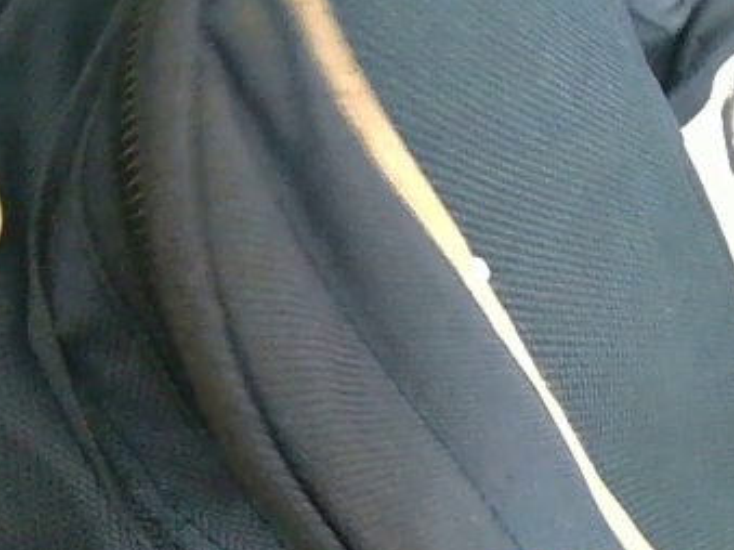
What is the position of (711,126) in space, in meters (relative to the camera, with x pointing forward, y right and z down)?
(0.236, 0.093, -0.040)

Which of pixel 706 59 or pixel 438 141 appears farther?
pixel 706 59

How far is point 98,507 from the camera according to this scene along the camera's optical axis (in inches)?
3.39

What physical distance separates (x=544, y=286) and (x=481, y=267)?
2.1cm

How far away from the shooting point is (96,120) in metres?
0.086

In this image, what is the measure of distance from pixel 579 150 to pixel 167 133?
9.4cm

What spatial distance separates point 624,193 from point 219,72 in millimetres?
106

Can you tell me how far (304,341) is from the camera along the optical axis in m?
0.095

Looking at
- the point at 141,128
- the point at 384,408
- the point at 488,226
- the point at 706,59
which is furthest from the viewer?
the point at 706,59

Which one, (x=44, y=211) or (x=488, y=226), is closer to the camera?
(x=44, y=211)

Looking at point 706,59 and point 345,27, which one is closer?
point 345,27

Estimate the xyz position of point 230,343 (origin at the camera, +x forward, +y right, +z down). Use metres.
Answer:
(0.087, -0.014, 0.007)

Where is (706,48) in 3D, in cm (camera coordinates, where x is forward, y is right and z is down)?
(23.6, 9.1, -6.1)

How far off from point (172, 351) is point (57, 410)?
0.013 meters

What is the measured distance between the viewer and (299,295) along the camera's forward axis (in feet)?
0.313

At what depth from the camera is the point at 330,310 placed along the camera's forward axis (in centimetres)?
9.9

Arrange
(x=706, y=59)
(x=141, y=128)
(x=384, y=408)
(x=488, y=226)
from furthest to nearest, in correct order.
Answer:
(x=706, y=59) > (x=488, y=226) > (x=384, y=408) > (x=141, y=128)

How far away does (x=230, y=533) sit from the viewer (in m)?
0.094

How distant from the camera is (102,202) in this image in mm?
85

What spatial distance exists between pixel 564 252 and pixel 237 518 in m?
0.083

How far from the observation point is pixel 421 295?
0.110 metres

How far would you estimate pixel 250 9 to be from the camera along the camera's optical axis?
9.2cm

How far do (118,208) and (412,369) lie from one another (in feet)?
0.146
